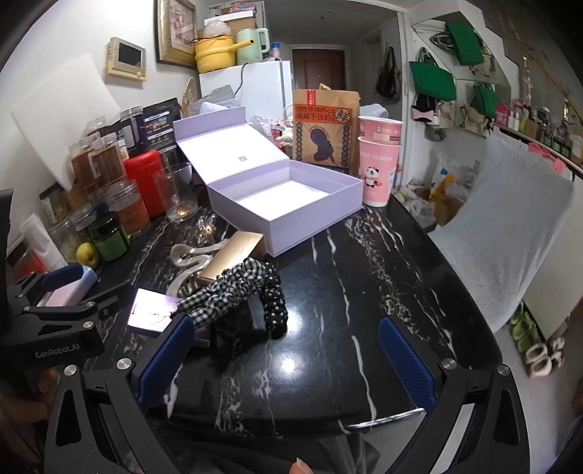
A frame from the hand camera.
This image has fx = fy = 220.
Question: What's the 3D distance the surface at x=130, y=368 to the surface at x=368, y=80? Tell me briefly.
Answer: Estimated: 3.460 m.

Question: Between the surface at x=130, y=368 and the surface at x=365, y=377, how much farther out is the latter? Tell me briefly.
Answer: By about 0.115 m.

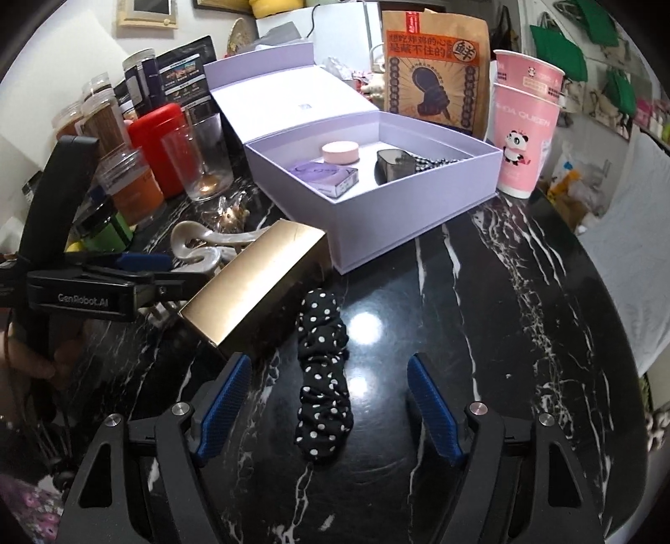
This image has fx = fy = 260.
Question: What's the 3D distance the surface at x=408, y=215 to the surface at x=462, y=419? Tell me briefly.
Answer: Estimated: 0.156 m.

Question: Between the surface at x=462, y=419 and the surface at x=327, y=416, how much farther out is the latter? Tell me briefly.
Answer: By about 0.035 m.

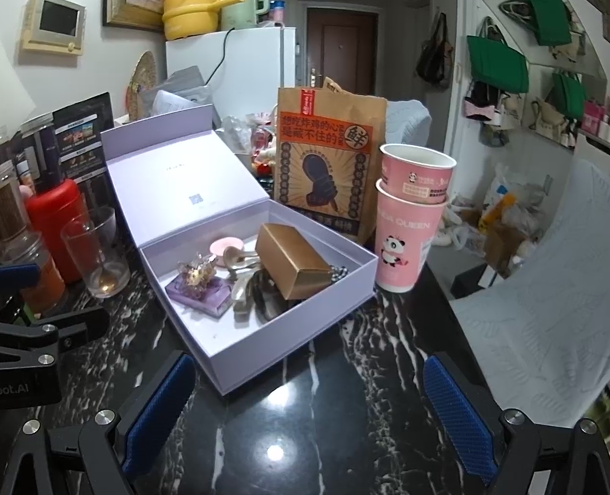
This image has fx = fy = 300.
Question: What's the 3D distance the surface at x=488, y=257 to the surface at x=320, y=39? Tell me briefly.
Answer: Estimated: 3.297 m.

